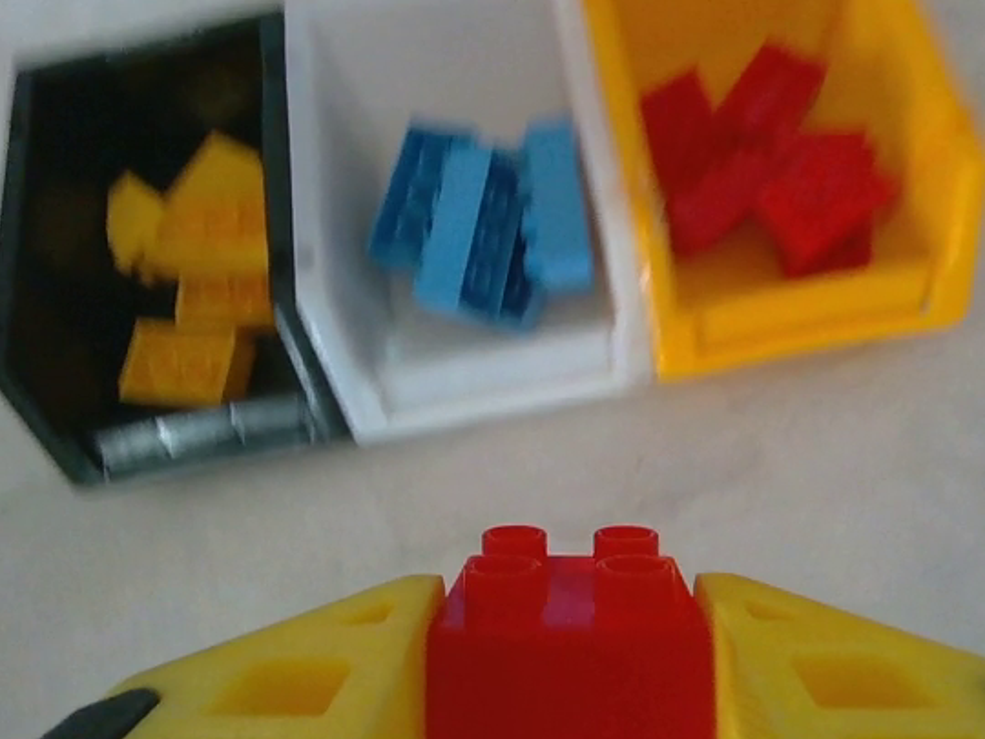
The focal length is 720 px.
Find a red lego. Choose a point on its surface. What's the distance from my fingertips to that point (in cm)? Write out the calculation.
Where the fingertips would meet: at (568, 612), depth ≈ 9.3 cm
Red lego: at (571, 659), depth ≈ 7.5 cm
Forward = object depth - fingertip depth = 7.5 - 9.3 = -1.8 cm
Right of the fingertips ≈ 0.0 cm
Down from the fingertips ≈ -0.2 cm
Straight-line distance = √(forward² + right² + down²) = √((-1.8)² + 0.0² + (-0.2)²) = 1.8 cm
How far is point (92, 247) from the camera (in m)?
0.32
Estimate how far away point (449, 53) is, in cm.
32.1
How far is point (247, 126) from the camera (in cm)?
35.1
